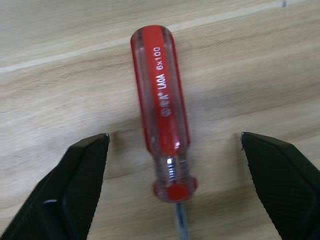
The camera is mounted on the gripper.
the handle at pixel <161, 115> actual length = 89 millimeters
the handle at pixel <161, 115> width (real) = 23 millimeters
